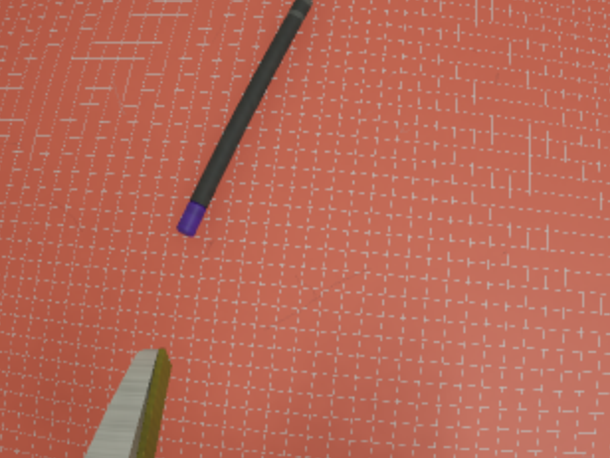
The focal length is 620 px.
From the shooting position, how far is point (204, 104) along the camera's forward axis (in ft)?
0.85

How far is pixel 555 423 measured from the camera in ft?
0.71

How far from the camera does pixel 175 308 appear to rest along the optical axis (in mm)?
238

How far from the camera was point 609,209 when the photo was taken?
237 millimetres

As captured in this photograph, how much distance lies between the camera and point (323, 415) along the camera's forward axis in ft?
0.74

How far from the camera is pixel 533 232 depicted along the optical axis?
237 mm

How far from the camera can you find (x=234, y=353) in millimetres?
232

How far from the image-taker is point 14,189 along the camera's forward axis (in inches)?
10.12

